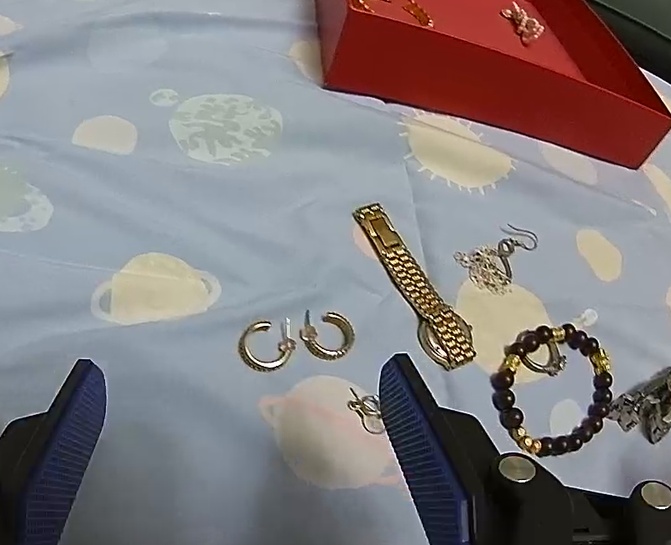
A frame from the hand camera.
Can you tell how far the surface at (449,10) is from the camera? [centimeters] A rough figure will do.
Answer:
37 cm.
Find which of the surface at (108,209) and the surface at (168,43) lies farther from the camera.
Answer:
The surface at (168,43).
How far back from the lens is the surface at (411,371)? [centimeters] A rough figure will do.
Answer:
11 cm.
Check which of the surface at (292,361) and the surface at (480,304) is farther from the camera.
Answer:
The surface at (480,304).
